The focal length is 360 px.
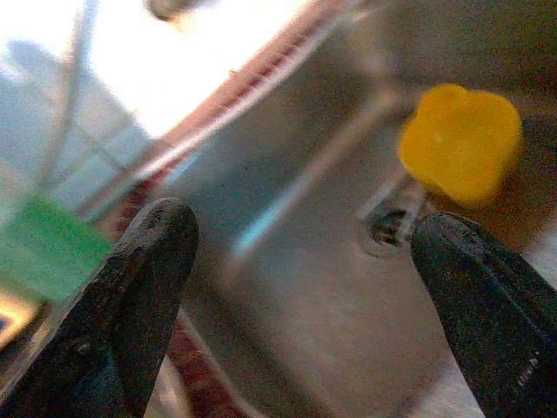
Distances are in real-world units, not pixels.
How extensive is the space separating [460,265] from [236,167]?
1.145ft

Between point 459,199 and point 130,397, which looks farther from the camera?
point 459,199

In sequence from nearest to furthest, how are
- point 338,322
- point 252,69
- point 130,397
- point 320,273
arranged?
point 130,397, point 338,322, point 320,273, point 252,69

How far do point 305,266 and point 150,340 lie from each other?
328mm

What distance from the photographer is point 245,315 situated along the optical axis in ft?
1.177

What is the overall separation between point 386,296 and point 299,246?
12.3 cm

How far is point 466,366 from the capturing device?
0.251ft

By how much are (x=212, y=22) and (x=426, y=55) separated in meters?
0.266

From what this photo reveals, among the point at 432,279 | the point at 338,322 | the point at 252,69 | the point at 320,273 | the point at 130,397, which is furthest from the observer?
the point at 252,69

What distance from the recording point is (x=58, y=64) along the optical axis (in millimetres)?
359

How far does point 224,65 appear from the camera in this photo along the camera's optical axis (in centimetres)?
45.8

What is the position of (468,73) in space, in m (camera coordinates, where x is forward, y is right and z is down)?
(0.401, 0.214, -0.154)

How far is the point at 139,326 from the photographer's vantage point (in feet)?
0.223

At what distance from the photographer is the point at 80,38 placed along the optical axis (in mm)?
363

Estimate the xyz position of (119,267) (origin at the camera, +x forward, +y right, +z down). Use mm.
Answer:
(68, -32, 12)

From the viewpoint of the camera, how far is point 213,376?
181 mm

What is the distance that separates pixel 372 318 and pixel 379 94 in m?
0.304

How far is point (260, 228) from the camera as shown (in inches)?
17.44

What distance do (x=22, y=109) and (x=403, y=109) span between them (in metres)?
0.446

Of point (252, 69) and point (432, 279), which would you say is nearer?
point (432, 279)

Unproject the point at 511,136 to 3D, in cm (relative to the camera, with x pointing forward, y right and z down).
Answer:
(29.9, 19.7, -6.1)

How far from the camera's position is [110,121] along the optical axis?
40.3cm

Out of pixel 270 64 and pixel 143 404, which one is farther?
pixel 270 64
